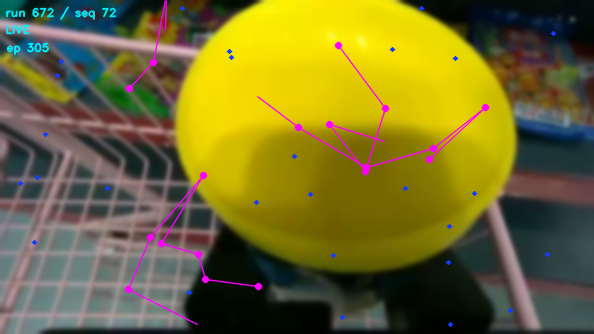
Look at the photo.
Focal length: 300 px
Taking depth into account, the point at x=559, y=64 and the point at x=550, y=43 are 4.2 centimeters apart.
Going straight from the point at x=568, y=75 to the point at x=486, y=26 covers 13.7 centimeters.
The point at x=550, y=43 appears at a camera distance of 46.5 centimeters.
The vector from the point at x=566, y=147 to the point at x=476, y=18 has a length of 23.9 centimeters.
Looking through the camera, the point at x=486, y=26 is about 47.0 centimeters away.
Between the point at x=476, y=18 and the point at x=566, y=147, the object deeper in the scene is the point at x=476, y=18.
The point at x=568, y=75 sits 44.1 centimeters from the camera.
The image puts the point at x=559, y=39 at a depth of 47.1 centimeters.
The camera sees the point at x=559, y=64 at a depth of 44.8 centimeters.
